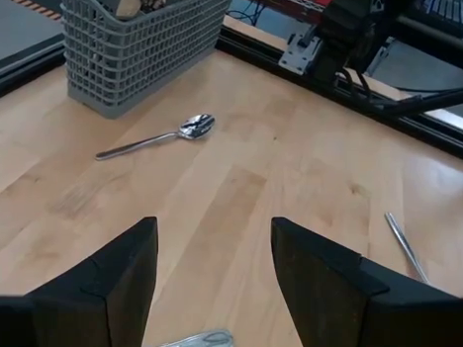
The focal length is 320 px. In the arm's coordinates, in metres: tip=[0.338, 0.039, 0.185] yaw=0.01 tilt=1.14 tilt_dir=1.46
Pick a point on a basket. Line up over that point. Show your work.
Basket: at (127, 68)
Spot straight below the gripper: below the picture
Error right in the picture ≈ -0.058 m
Error up in the picture ≈ 0.304 m
Picture right, in the arm's axes = (cos(yaw), sin(yaw)) = (cos(0.01), sin(0.01)) = (1.000, 0.010)
Picture up, in the arm's axes = (-sin(yaw), cos(yaw)) = (-0.010, 1.000)
Move = error right * picture right + error up * picture up = -0.058 * (1.000, 0.010) + 0.304 * (-0.010, 1.000) = (-0.061, 0.303) m
New position = tip + move = (0.338, 0.039) + (-0.061, 0.303) = (0.277, 0.342) m
Distance to move = sqrt((-0.061)^2 + 0.303^2) = 0.309 m
Lined up before the move (within 0.02 m)? 0.309 >= 0.02, so no
